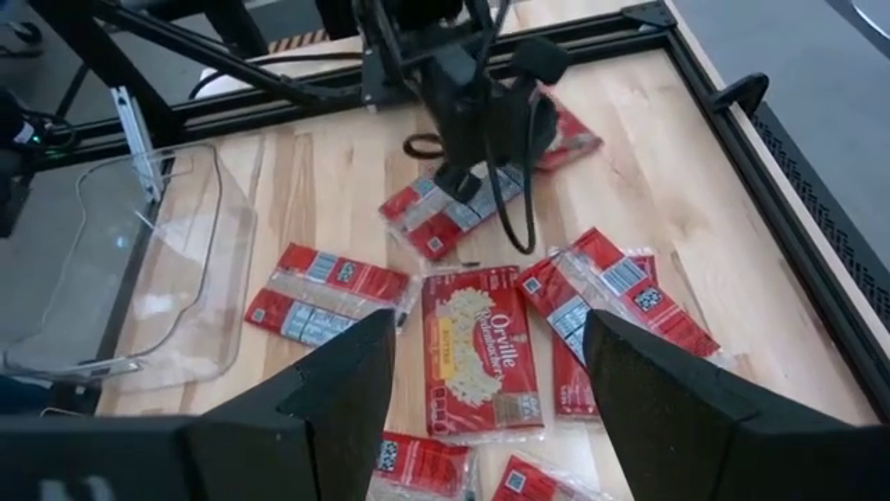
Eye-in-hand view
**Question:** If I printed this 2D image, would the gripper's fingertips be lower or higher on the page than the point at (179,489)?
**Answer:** higher

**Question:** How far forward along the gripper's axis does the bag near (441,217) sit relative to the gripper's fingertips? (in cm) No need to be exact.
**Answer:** 41

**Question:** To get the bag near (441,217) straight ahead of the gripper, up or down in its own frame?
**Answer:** down

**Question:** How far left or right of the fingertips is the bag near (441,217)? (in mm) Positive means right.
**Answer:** -22

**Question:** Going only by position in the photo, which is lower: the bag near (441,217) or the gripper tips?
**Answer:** the gripper tips

